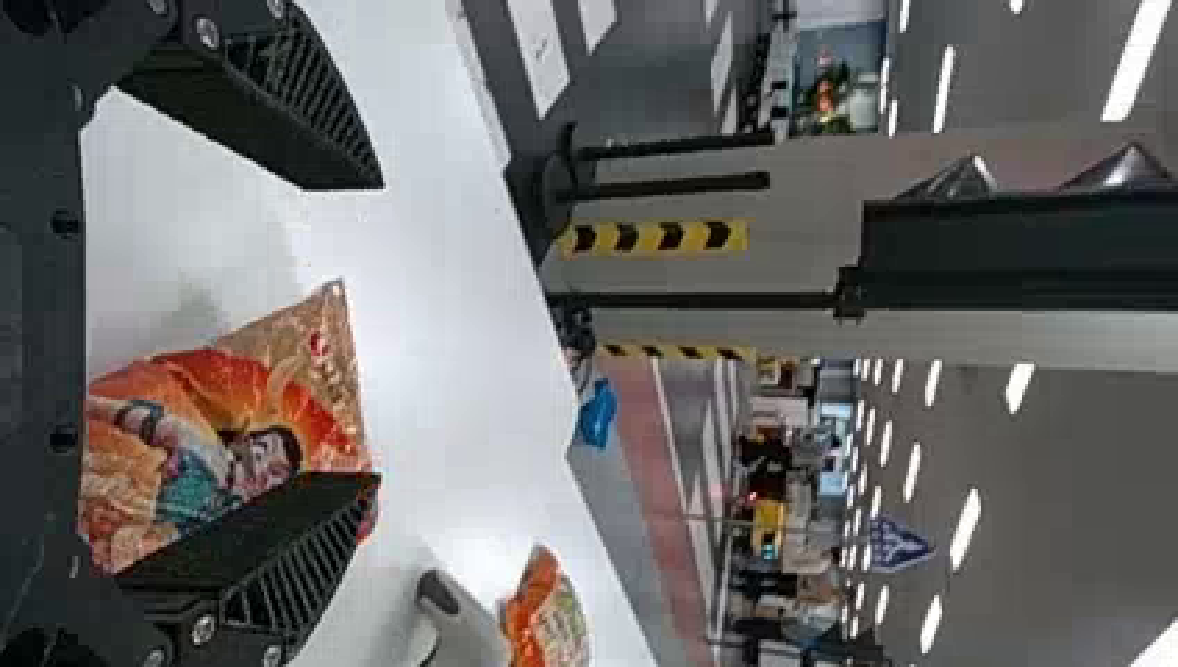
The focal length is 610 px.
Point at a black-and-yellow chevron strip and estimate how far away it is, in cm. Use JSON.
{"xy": [676, 237], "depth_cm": 245.6}
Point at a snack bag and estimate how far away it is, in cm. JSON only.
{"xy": [545, 629], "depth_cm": 64.7}
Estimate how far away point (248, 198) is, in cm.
33.8
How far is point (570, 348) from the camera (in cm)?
264.5
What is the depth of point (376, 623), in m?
0.44
